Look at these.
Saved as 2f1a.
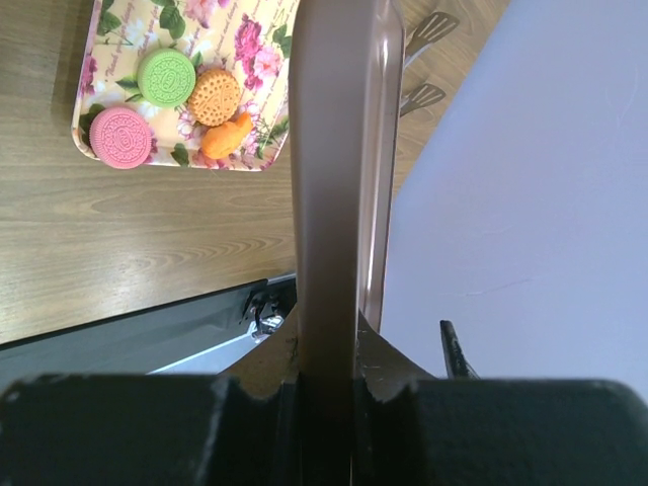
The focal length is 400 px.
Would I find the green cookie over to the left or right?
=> left
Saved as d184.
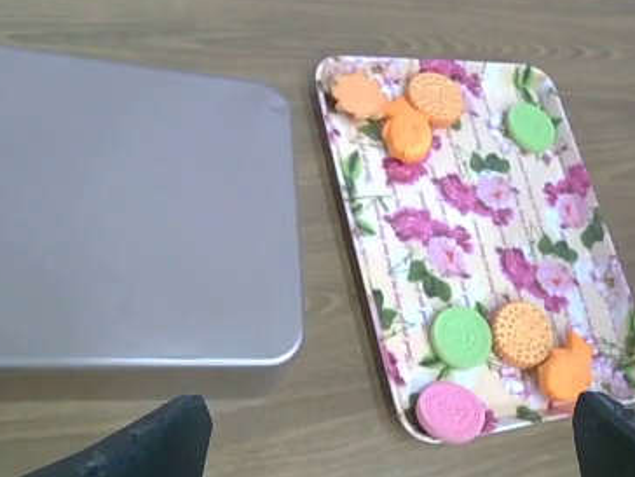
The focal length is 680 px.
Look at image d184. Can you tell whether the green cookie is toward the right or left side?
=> right
